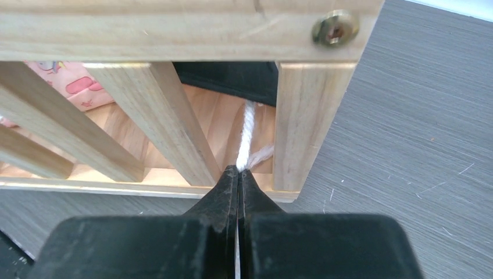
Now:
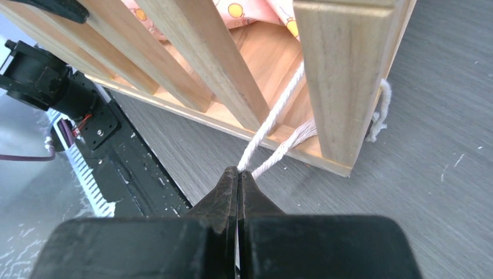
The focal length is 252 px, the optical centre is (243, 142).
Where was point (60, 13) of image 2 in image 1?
moved
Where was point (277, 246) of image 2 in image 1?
on the gripper
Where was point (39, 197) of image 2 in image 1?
out of view
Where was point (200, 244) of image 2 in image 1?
on the gripper
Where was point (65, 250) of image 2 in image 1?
on the gripper
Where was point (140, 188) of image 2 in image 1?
out of view
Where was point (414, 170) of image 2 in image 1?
[304, 210]
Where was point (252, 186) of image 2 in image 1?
on the gripper
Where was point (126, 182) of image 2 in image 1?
out of view
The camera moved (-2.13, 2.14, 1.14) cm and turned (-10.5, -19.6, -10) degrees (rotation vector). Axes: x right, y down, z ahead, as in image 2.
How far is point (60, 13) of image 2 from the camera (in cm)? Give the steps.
Match in image 1: it moved, so can't triangulate
Depth by eye ≈ 12.9 cm
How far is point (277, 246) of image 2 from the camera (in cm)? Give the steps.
Match in image 1: it moves with the camera, so can't triangulate
Depth by eye ≈ 3.2 cm
